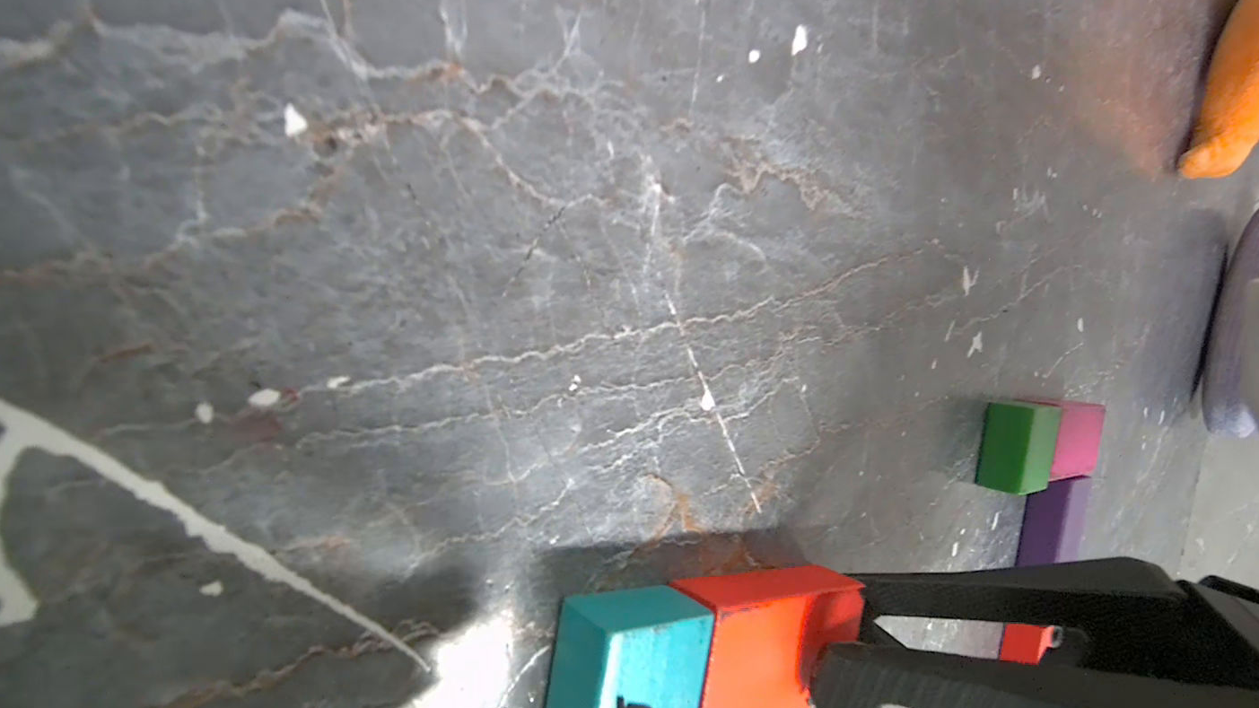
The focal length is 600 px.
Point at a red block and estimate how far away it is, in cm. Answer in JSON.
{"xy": [783, 610], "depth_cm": 13.5}
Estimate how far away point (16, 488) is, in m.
0.069
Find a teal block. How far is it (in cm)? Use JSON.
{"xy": [633, 637], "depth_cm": 11.0}
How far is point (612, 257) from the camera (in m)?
0.113
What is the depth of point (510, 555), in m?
0.109
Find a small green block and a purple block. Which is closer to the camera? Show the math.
Small green block: pixel (1017, 450), depth ≈ 21.7 cm
Purple block: pixel (1053, 528), depth ≈ 25.8 cm
Compare the depths: 21.7 < 25.8
Answer: small green block
